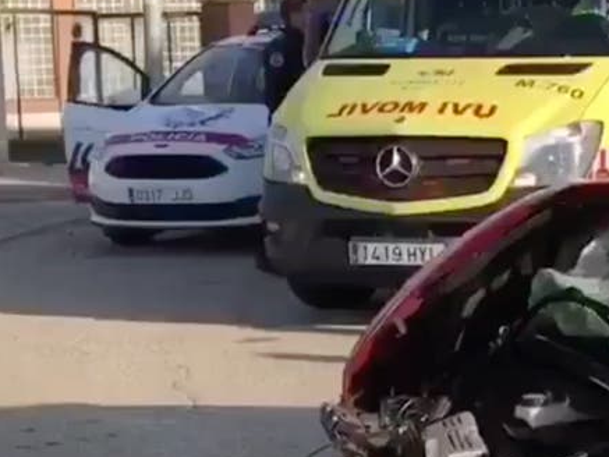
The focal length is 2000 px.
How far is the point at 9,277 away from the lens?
1496cm

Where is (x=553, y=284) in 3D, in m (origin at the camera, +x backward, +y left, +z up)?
(-4.31, -0.54, -0.12)

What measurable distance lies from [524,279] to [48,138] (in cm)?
2862

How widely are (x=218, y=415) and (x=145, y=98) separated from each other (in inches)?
327

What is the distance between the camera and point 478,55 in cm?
1162

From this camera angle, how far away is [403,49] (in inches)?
470

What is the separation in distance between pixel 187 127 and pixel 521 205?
11.3 metres

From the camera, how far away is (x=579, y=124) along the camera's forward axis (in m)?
10.8

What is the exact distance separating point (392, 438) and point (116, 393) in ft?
19.2

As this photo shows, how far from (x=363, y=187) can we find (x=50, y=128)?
25.4m

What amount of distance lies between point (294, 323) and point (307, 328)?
0.67 ft

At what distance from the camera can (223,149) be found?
15255 mm

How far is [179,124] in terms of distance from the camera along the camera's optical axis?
15.5 meters

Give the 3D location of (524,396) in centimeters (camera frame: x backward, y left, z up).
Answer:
(-416, -46, -35)

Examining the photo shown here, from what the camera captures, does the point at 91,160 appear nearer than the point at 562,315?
No

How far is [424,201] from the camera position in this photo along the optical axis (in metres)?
10.9

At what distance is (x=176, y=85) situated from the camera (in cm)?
1682

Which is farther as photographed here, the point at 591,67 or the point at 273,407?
the point at 591,67

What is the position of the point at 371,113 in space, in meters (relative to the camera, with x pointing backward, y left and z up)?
(-11.15, -0.37, 0.64)

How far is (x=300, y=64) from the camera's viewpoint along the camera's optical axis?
53.2 ft

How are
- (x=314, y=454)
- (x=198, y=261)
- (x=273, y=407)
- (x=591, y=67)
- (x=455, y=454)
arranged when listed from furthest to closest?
(x=198, y=261), (x=591, y=67), (x=273, y=407), (x=314, y=454), (x=455, y=454)

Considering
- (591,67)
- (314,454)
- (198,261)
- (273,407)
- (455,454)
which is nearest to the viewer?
(455,454)

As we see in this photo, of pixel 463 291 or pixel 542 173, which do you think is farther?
pixel 542 173
